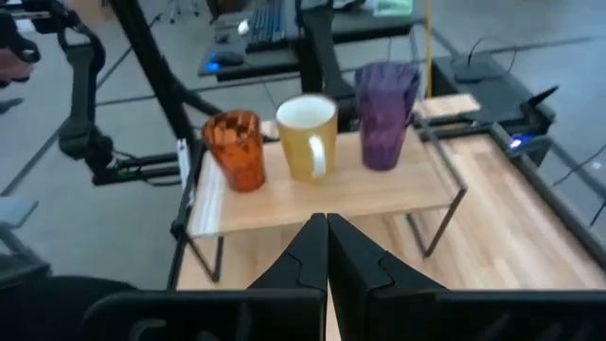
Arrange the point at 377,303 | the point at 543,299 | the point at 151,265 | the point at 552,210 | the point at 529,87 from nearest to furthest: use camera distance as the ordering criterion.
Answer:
the point at 543,299
the point at 377,303
the point at 552,210
the point at 151,265
the point at 529,87

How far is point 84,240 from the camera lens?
1.66 m

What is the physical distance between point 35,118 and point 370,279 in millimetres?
3440

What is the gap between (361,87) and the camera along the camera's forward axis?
0.45m

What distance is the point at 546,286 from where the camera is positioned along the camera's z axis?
504 millimetres

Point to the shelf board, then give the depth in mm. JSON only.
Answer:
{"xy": [322, 197], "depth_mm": 502}

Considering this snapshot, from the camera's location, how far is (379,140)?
18.95 inches

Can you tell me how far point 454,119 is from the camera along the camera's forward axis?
2.718ft

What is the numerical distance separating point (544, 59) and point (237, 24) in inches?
111.14

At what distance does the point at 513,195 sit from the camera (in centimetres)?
64.6

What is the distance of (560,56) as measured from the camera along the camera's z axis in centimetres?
273.3

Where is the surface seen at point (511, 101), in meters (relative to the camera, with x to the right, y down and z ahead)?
(0.815, -0.275, 1.186)

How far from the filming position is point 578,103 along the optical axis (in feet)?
7.20

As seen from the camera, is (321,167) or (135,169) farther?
(135,169)

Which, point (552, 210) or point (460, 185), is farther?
point (552, 210)

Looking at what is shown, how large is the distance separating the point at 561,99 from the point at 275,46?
2.27m

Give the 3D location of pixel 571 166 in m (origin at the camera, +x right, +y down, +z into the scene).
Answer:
(1.566, -0.037, 1.771)

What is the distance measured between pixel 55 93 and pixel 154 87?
3.07 meters
